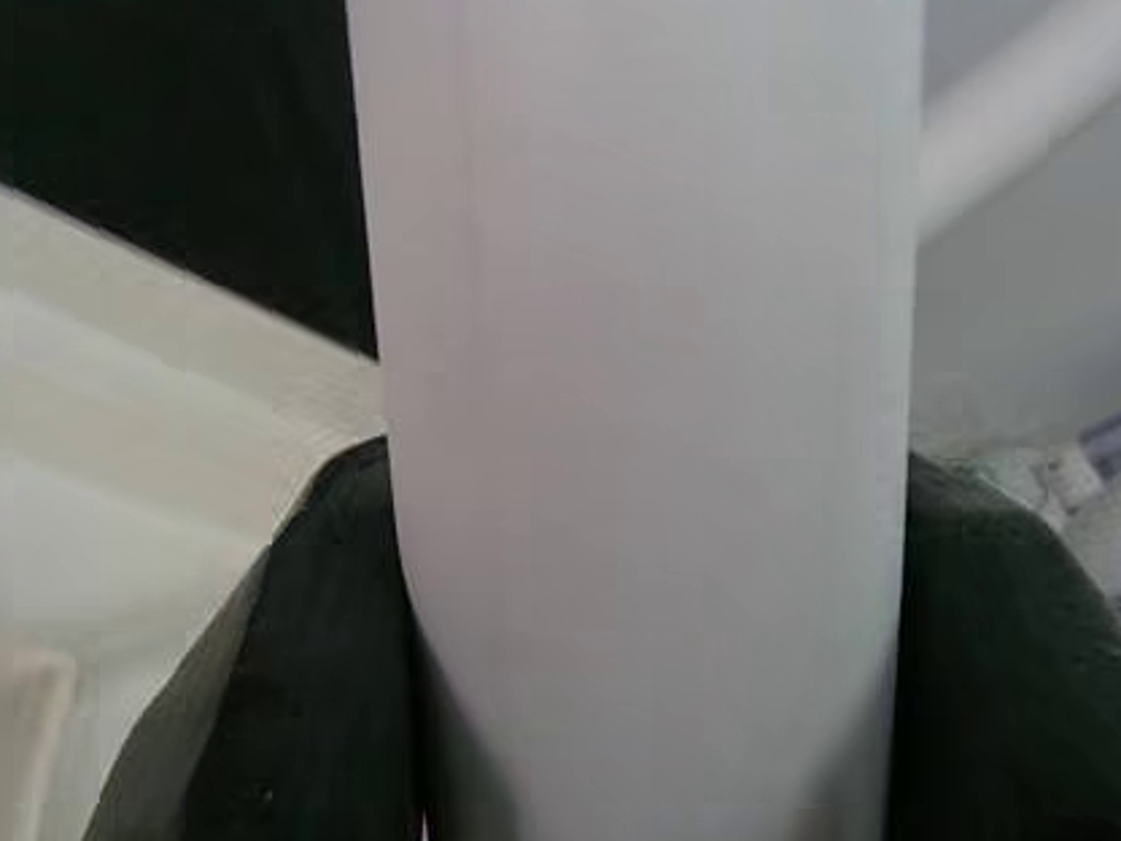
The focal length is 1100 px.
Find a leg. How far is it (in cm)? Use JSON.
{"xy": [639, 443], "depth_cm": 6.0}
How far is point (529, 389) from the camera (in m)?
0.061
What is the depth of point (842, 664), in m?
0.065
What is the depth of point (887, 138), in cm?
6.2
